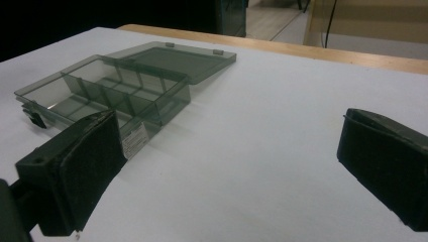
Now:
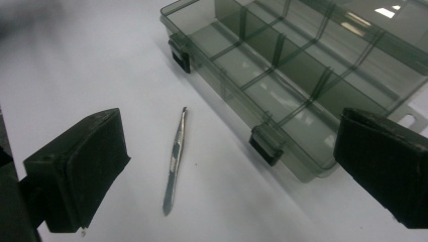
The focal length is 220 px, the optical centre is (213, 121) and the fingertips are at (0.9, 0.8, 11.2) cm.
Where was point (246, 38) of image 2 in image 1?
[94, 98]
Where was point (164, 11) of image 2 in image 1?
[18, 93]
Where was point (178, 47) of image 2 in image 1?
[29, 111]
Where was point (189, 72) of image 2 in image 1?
[45, 127]
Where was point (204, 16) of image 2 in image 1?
[61, 93]
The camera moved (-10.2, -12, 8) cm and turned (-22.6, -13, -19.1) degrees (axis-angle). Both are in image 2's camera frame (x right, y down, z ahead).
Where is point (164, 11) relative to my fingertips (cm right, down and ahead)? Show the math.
In image 1: (18, 93)
Lens distortion: small
Corrected for the turn = (18, 93) rotated by (22.6, 13, 19.1) degrees = (100, -51)
Shift in x = 100 − 164 = -64 px
Pixels from centre = 100 − 213 = -113 px
Depth = (focal length × move right − pixels from centre × move ahead) ÷ shift = (220 × (-10.2) − (-113) × 8) ÷ (-64) = (-2244 − (-904)) ÷ (-64) = -1340 ÷ (-64) = 20.9 cm
Right of the camera ≈ -4.7 cm
Down from the camera ≈ -10.6 cm
Offset = (right, down, depth) − fingertips = (-4.7, -10.6, 20.9) − (0.9, 0.8, 11.2) = (-5.6, -11.4, 9.7) cm
Between the fingers? no
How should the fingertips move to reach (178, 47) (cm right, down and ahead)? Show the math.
In image 1: (29, 111)
Lens distortion: small
Corrected for the turn = (29, 111) rotated by (22.6, 13, 19.1) degrees = (108, -27)
Shift in y = -27 − 47 = -74 px
Pixels from centre = -27 − 121 = -148 px
Depth = (focal length × move down − pixels from centre × move ahead) ÷ shift = (220 × (-12) − (-148) × 8) ÷ (-74) = (-2640 − (-1184)) ÷ (-74) = -1456 ÷ (-74) = 19.7 cm
Right of the camera = (x − centre x) × depth ÷ focal length = (178 − 213) × 19.7 ÷ 220 = -3.1 cm
Down from the camera = (y − centre y) × depth ÷ focal length = (47 − 121) × 19.7 ÷ 220 = -6.6 cm
Offset = (right, down, depth) − fingertips = (-3.1, -6.6, 19.7) − (0.9, 0.8, 11.2) = (-4.0, -7.4, 8.5) cm
Between the fingers? no
